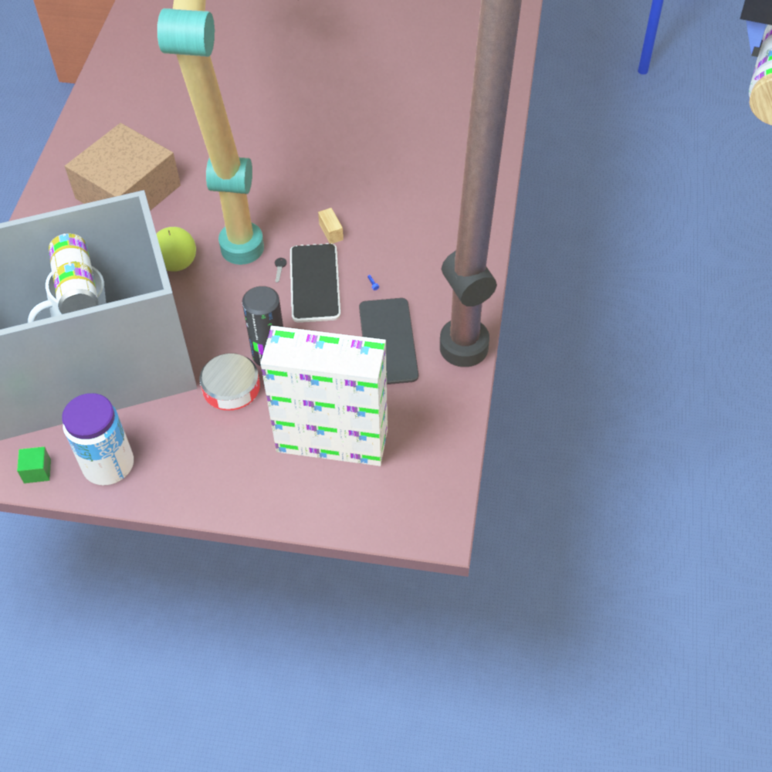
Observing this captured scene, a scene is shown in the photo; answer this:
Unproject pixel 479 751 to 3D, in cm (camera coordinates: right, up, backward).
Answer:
(16.7, -65.0, -199.9)

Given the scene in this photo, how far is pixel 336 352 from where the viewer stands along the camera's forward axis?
143.3 centimetres

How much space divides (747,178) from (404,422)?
62.46 inches

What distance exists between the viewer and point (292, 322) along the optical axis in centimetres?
173.5

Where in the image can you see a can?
(72, 273)

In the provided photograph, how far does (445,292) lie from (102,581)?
943 millimetres

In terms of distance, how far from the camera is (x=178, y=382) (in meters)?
1.639

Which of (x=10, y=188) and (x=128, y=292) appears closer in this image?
(x=128, y=292)

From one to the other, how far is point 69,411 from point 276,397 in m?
0.274

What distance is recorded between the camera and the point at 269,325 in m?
1.600

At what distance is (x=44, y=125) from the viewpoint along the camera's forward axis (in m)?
2.966

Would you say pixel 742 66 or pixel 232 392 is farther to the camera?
pixel 742 66

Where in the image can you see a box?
(123, 168)

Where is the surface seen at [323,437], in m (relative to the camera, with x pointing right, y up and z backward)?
(-0.085, -0.071, -1.545)

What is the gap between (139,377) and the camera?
5.259 ft

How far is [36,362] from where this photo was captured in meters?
1.510

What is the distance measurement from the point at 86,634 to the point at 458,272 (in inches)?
43.21

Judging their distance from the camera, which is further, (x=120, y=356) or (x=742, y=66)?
(x=742, y=66)

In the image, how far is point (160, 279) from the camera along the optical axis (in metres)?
1.736
